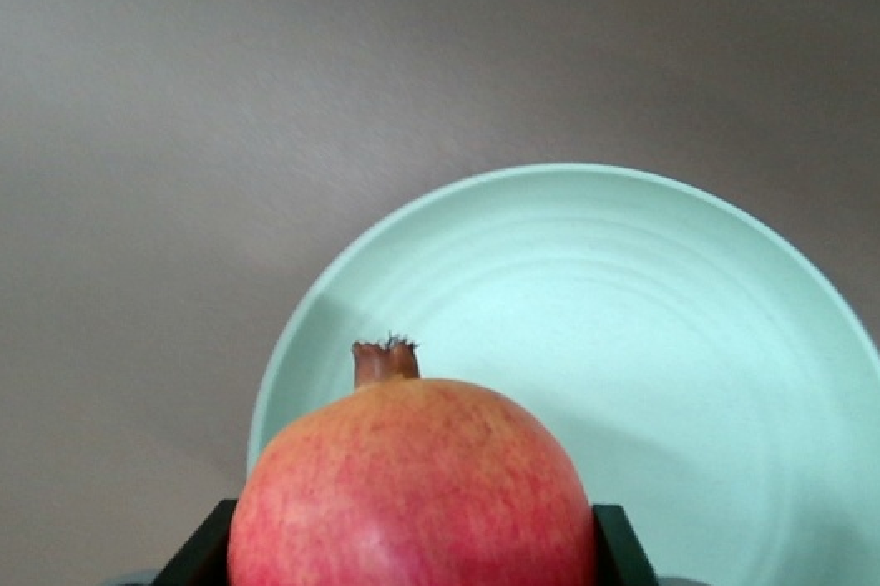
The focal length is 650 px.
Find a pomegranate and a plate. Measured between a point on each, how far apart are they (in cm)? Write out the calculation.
Pomegranate: pixel (414, 527), depth ≈ 11.3 cm
Plate: pixel (731, 354), depth ≈ 23.4 cm
Gap across the image ≈ 10.7 cm
Depth gap = 23.4 - 11.3 = 12.1 cm
Straight-line distance = sqrt(gap across the image^2 + depth gap^2) = sqrt(10.7^2 + 12.1^2) = 16.2 cm
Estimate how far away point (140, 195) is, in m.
0.271
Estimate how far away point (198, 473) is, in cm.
26.7
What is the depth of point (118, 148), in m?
0.273
